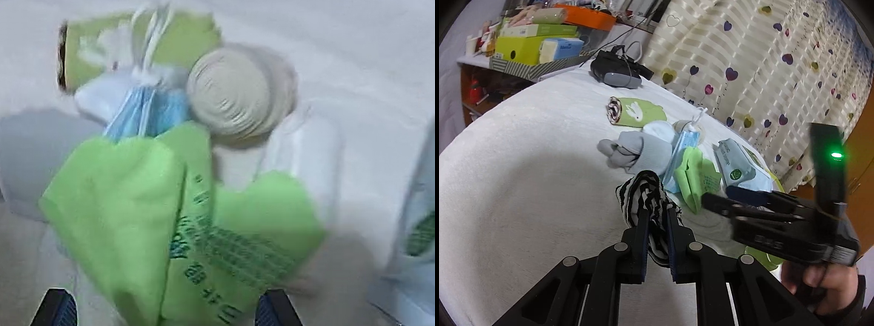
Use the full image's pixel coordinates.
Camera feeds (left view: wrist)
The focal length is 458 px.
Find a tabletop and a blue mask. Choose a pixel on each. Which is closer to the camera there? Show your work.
Tabletop: at (387, 38), depth ≈ 33.7 cm
Blue mask: at (146, 112), depth ≈ 18.2 cm
Depths: 18.2 < 33.7
Answer: blue mask
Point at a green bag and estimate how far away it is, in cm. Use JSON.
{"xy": [164, 224], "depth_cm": 17.9}
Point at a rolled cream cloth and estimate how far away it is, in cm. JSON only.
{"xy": [239, 94], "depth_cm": 20.7}
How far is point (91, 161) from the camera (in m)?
0.18
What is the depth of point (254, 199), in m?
0.20
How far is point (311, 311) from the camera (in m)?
0.19
